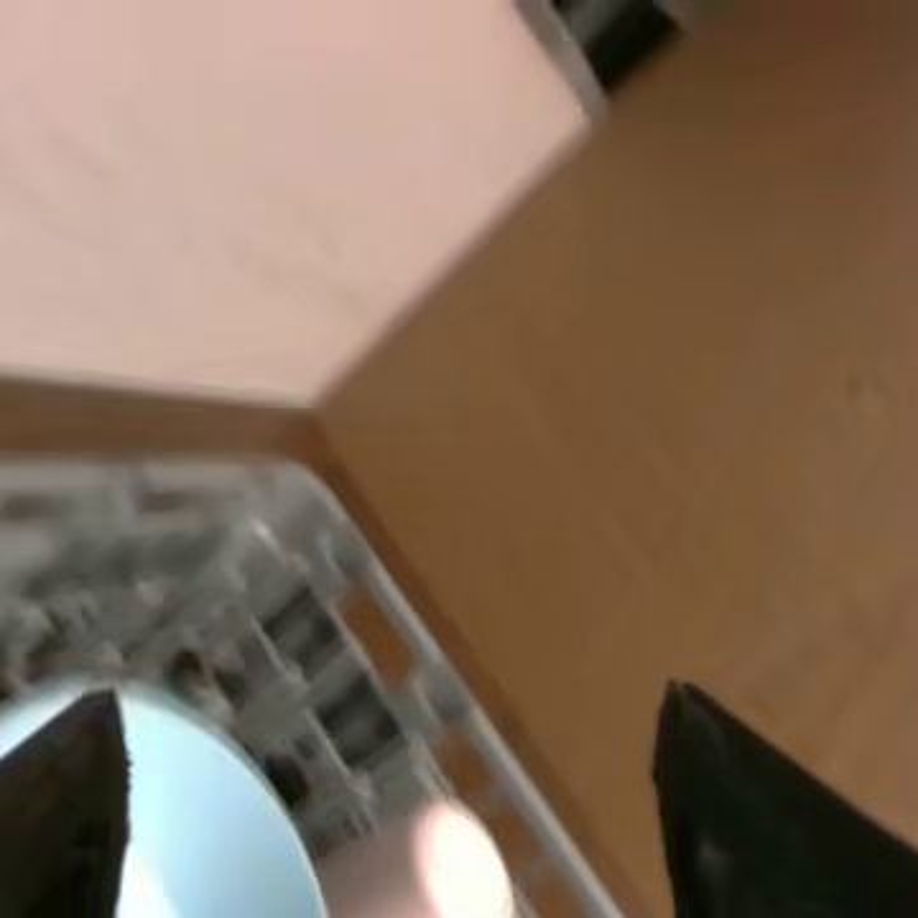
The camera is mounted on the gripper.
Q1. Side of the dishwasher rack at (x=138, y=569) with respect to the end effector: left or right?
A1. left

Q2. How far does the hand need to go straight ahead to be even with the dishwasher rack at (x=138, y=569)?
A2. 28.2 centimetres

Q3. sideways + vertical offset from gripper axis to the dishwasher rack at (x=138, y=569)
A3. left 13.3 centimetres / down 15.4 centimetres

